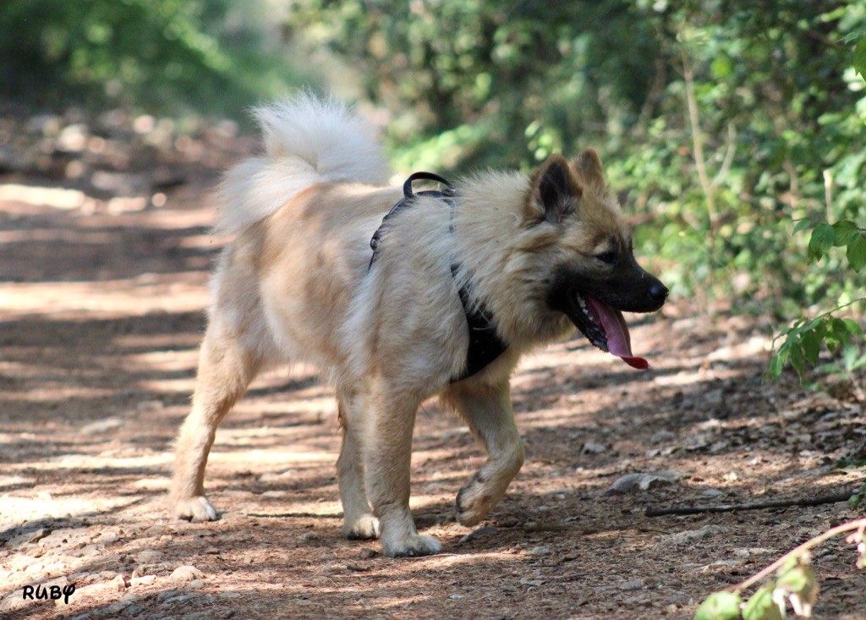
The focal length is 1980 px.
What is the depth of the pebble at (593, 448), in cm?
1190.2
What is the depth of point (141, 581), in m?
7.789
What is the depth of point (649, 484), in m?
10.195
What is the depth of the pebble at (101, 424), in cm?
1425.0
